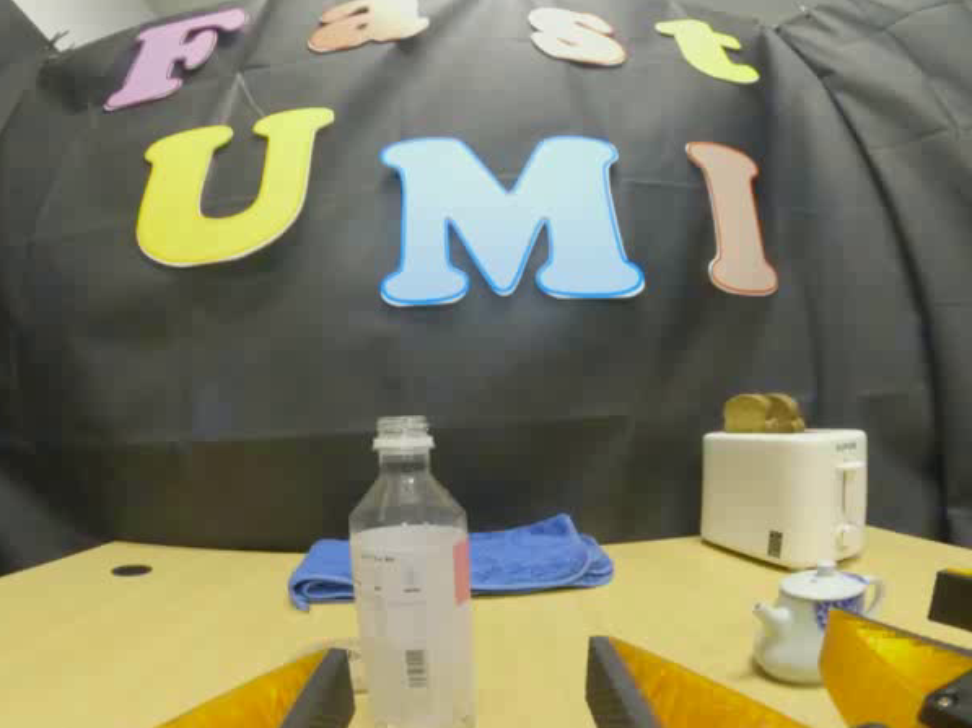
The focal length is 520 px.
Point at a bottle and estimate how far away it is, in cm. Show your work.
Position in the image: (406, 518)
Edges: (356, 584), (469, 576)
Size in the image = √((469 - 356)² + (584 - 576)²) = 113 px
Actual size ≈ 5.9 cm
Depth = focal length × actual size / size in the image = 520 × 5.9 / 113 = 27.2 cm
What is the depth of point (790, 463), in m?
0.480
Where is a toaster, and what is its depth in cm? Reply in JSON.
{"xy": [782, 499], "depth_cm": 49.1}
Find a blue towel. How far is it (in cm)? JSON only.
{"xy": [536, 556], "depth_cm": 58.0}
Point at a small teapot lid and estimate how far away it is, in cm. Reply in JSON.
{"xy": [818, 583], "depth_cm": 27.8}
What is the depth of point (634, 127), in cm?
71.3
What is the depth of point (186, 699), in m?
0.285
